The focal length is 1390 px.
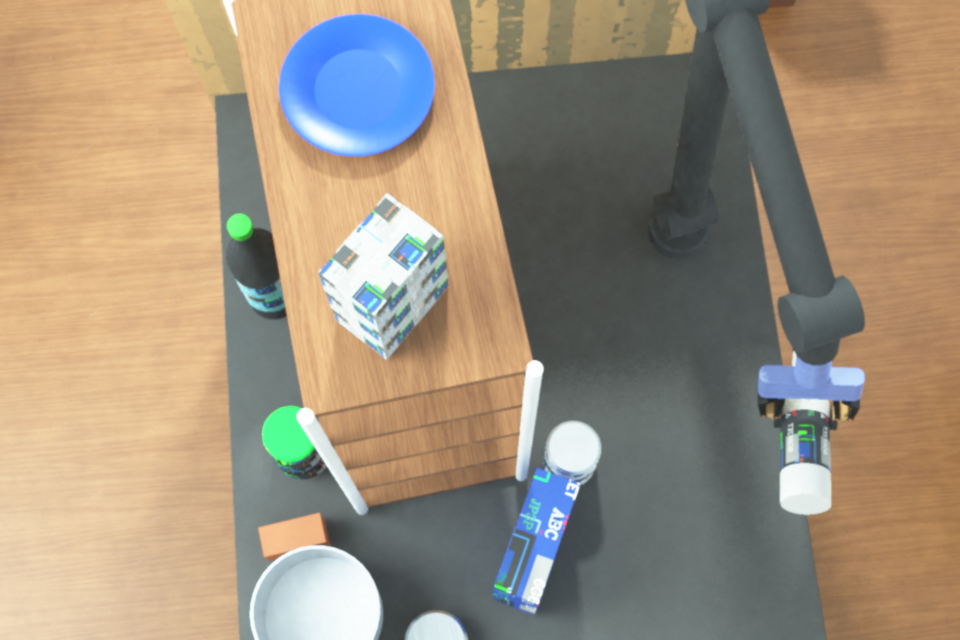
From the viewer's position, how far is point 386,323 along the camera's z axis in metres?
1.28

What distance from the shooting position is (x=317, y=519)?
1904mm

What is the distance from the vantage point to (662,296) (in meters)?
2.05

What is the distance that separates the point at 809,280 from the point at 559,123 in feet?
2.30

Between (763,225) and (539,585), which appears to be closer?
(539,585)

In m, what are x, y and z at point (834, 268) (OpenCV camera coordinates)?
(0.714, -0.104, 2.805)

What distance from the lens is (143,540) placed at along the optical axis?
2.67 meters

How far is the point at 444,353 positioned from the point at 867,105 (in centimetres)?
180.7

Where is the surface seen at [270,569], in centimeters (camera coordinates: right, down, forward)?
(-27.8, 33.1, 184.8)

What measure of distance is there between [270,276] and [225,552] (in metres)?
0.96

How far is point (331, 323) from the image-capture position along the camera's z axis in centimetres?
138.9

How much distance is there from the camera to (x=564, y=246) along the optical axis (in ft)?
6.79

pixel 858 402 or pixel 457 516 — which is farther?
pixel 457 516

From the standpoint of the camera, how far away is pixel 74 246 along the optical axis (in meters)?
2.83

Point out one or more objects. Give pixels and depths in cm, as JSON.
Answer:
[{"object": "jar", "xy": [291, 445], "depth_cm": 184.5}, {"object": "bottle", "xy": [256, 267], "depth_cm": 184.2}]

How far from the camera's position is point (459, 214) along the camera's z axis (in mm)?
1420

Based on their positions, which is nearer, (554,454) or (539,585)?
(539,585)

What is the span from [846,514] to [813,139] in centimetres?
77.7
